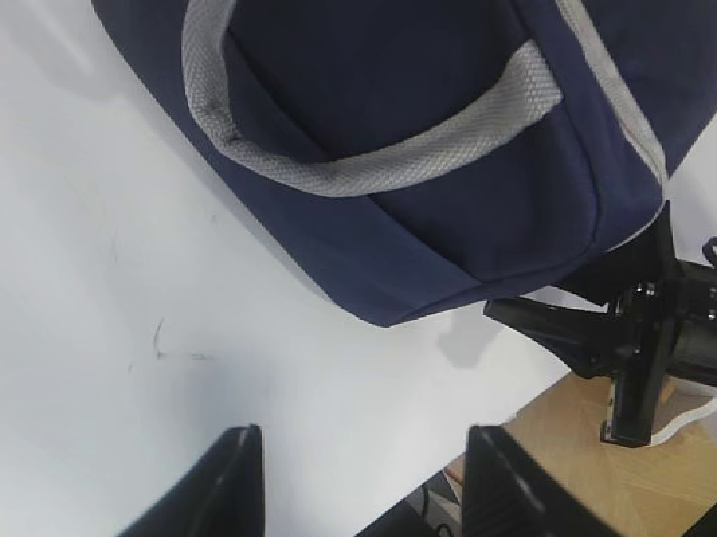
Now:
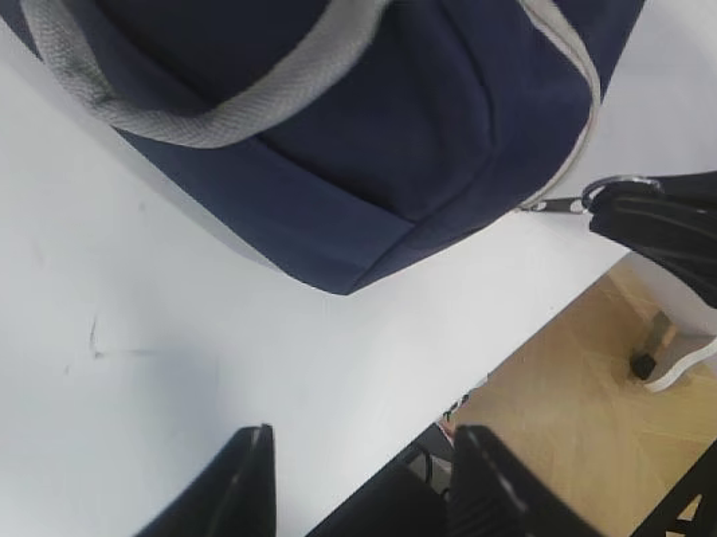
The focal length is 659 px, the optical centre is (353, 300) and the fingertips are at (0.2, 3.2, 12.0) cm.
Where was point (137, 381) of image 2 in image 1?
[191, 384]
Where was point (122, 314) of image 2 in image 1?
[186, 319]
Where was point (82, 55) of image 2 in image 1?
[221, 98]
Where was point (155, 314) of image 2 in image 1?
[215, 322]
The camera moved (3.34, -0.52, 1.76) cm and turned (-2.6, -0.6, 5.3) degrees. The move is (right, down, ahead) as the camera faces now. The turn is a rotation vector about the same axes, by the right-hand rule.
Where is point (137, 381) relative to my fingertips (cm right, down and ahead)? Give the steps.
Same point in image 1: (191, 384)
Lens distortion: small
With the camera's turn undone = (191, 384) rotated by (2.6, 0.6, -5.3) degrees = (206, 368)
Shift in x = 206 − 137 = 69 px
Pixels from centre = 206 − 353 = -147 px
Depth = (focal length × move right − pixels from centre × move ahead) ÷ shift = (659 × 3.34 − (-147) × 1.76) ÷ 69 = (2201.06 − (-258.72)) ÷ 69 = 2459.78 ÷ 69 = 35.6 cm
Right of the camera = (x − centre x) × depth ÷ focal length = (137 − 353) × 35.6 ÷ 659 = -11.7 cm
Down from the camera = (y − centre y) × depth ÷ focal length = (381 − 300) × 35.6 ÷ 659 = 4.4 cm
From the fingertips = (right, down, depth) − fingertips = (-11.7, 4.4, 35.6) − (0.2, 3.2, 12.0) = (-11.9, 1.2, 23.6) cm
Would closing now pinch that exact spot? no
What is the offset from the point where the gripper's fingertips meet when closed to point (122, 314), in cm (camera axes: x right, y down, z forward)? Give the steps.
Same point in image 1: (186, 319)
Lens distortion: small
With the camera's turn undone = (186, 319) rotated by (2.6, 0.6, -5.3) degrees = (195, 304)
Shift in x = 195 − 122 = 73 px
Pixels from centre = 195 − 353 = -158 px
Depth = (focal length × move right − pixels from centre × move ahead) ÷ shift = (659 × 3.34 − (-158) × 1.76) ÷ 73 = (2201.06 − (-278.08)) ÷ 73 = 2479.14 ÷ 73 = 34.0 cm
Right of the camera = (x − centre x) × depth ÷ focal length = (122 − 353) × 34.0 ÷ 659 = -11.9 cm
Down from the camera = (y − centre y) × depth ÷ focal length = (314 − 300) × 34.0 ÷ 659 = 0.7 cm
From the fingertips = (right, down, depth) − fingertips = (-11.9, 0.7, 34.0) − (0.2, 3.2, 12.0) = (-12.1, -2.5, 22.0) cm
Would closing now pinch that exact spot? no
